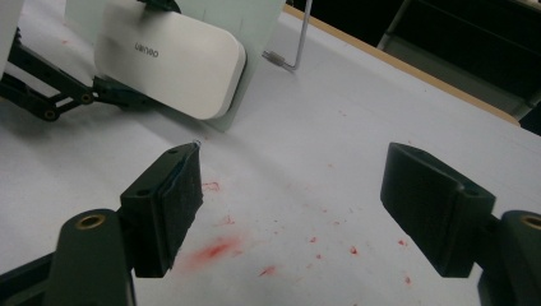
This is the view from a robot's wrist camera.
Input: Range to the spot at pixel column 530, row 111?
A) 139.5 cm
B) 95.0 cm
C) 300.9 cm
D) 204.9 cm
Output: A)
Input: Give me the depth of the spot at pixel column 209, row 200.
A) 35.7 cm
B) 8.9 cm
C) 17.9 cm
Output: C)
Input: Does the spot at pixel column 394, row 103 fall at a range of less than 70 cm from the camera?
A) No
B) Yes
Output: B)
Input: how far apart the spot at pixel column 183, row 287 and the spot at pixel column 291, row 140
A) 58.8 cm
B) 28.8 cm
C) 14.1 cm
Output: C)
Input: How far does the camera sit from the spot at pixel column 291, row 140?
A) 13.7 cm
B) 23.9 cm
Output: B)
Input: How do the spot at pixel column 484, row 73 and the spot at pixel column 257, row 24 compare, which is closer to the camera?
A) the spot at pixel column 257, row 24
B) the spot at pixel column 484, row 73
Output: A)
